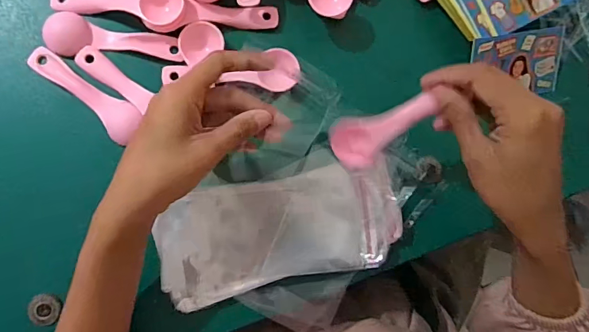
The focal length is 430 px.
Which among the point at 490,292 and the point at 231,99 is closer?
the point at 231,99

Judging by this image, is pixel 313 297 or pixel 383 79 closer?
pixel 313 297

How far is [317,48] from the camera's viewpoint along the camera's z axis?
0.388 m

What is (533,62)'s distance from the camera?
0.389 meters

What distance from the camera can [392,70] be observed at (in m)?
0.400

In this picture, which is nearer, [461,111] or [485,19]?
[461,111]

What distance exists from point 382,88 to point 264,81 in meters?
0.114

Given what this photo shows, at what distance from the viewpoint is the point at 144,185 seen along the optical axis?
0.836 feet

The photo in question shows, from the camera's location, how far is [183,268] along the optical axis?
34.6 cm

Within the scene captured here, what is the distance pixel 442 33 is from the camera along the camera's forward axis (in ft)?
1.307

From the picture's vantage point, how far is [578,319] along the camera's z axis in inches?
12.12

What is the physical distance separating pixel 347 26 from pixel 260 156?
0.481ft

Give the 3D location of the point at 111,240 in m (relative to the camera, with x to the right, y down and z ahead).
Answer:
(-0.109, 0.044, 0.254)

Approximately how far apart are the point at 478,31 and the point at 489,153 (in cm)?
15.3

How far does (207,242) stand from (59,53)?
7.69 inches

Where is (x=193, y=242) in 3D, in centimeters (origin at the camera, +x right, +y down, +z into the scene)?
(-8.3, 6.3, 35.0)

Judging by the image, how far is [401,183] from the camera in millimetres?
353

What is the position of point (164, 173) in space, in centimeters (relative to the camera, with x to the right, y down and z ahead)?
(-7.9, 0.4, 25.9)

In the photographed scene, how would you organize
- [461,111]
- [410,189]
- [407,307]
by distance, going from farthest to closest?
1. [407,307]
2. [410,189]
3. [461,111]

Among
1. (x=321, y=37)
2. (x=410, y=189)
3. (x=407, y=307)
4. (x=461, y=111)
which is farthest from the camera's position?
(x=407, y=307)

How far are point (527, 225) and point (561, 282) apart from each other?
55 millimetres

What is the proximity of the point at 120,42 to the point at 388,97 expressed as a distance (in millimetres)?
242

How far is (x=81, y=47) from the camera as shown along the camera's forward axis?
35.2 cm
